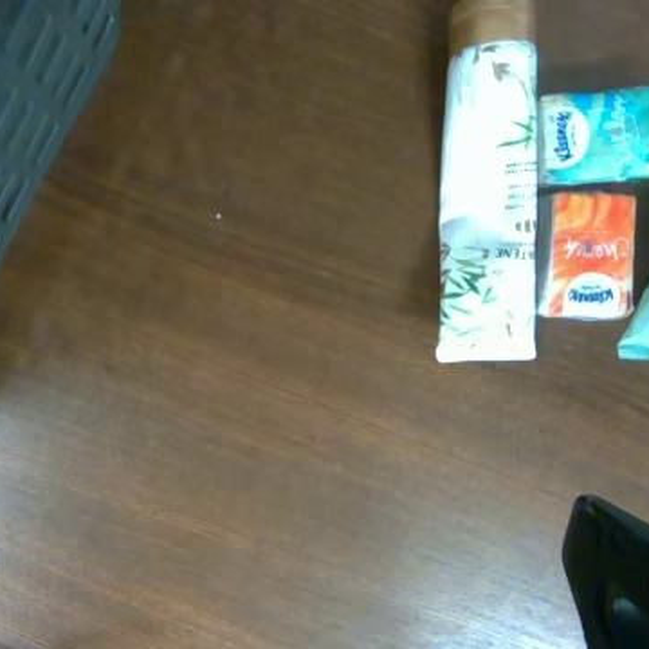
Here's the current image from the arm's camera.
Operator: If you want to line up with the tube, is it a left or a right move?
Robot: Right.
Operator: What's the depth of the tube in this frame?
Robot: Approx. 33.4cm.
